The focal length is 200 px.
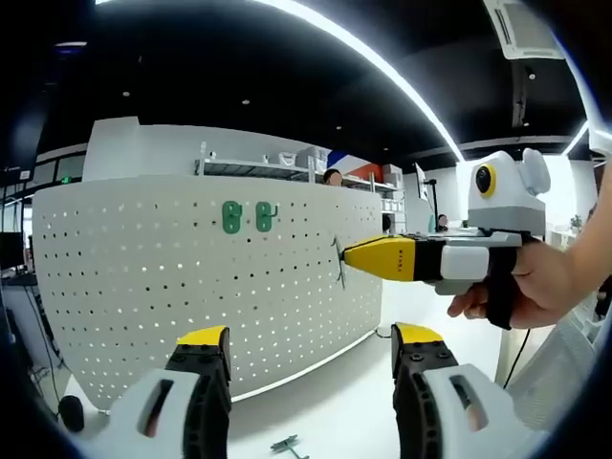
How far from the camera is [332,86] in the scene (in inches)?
81.02

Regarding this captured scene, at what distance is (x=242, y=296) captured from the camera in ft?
0.90

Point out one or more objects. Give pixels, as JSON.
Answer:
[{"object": "white table", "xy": [345, 411]}]

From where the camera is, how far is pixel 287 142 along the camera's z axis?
3.19 m

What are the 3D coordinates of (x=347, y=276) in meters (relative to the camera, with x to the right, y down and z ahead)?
(0.081, 0.091, 0.413)

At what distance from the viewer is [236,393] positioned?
0.831ft

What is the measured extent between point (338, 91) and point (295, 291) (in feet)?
8.90

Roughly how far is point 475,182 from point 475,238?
0.225 feet

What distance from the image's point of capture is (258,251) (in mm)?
290

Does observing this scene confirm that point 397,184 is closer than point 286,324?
No

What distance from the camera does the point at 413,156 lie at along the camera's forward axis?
4249 mm

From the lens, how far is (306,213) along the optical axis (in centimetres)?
34.3

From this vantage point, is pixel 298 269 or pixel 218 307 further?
pixel 298 269

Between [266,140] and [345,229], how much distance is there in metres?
3.04

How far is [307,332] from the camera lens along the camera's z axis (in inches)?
13.70

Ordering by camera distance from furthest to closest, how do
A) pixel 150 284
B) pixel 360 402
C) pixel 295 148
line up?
pixel 295 148 > pixel 360 402 > pixel 150 284

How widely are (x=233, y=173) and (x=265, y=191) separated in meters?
2.47

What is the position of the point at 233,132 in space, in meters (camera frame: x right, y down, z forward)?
(-1.121, -1.507, 2.603)
